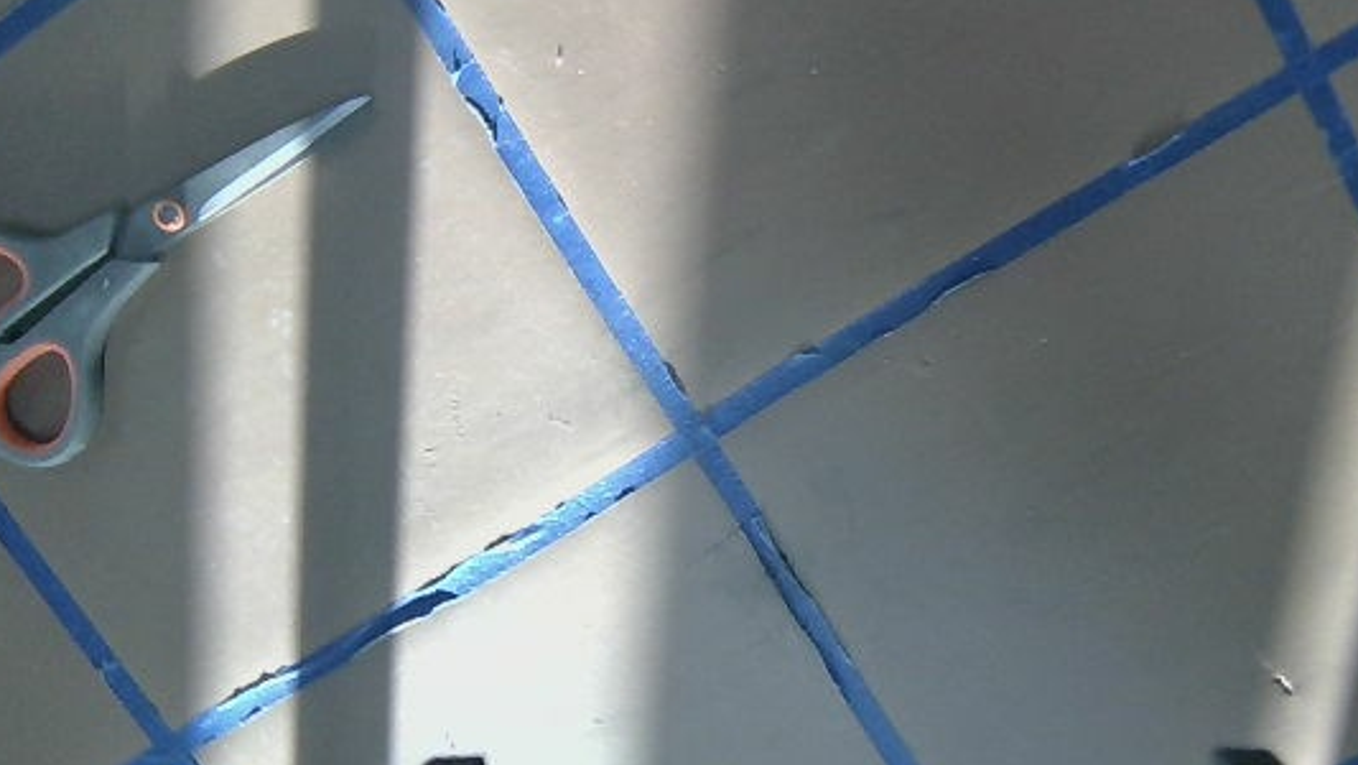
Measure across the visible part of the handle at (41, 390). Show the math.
Actual size: about 6.7 cm
Opposite edges: (13, 462), (82, 286)
Size in pixels = sqrt((82 - 13)^2 + (462 - 286)^2) = 189 px
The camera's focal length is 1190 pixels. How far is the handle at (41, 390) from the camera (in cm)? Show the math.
Distance = focal length * actual size / size in pixels = 1190 * 6.7 / 189 = 42.2 cm
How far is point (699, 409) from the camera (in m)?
0.418
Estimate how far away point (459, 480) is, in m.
0.425
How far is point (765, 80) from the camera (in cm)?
39.3
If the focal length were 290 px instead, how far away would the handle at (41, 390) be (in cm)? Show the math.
Distance = focal length * actual size / size in pixels = 290 * 6.7 / 189 = 10.3 cm
